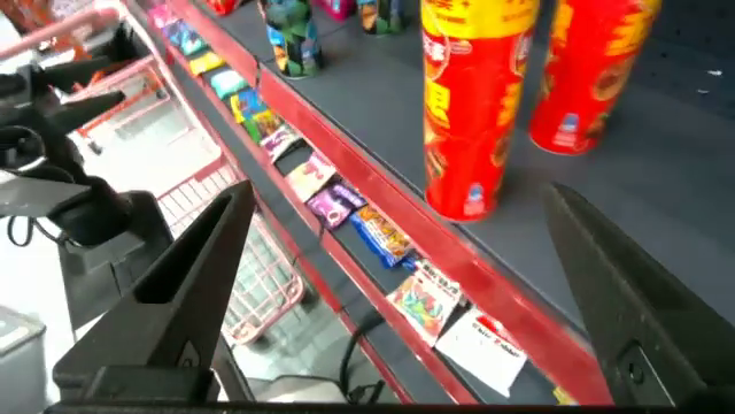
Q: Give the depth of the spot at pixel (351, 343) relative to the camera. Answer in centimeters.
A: 117.8 centimeters
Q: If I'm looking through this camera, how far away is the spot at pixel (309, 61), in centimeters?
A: 50.2 centimeters
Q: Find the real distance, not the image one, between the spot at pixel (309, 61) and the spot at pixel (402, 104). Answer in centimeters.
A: 14.4 centimeters
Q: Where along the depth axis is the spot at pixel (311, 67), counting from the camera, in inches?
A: 20.0 inches
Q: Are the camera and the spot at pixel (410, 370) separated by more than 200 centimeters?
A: No
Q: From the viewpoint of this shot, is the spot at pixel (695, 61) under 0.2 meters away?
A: No
